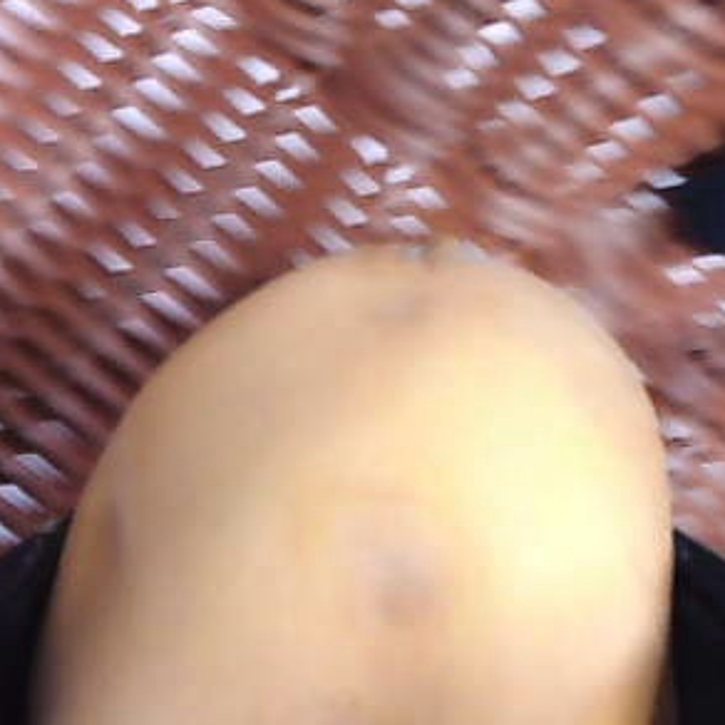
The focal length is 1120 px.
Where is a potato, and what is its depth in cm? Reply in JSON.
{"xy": [353, 639], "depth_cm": 9.2}
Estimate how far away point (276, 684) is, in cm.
9.1
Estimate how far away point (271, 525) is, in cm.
9.5
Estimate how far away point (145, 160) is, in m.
0.18
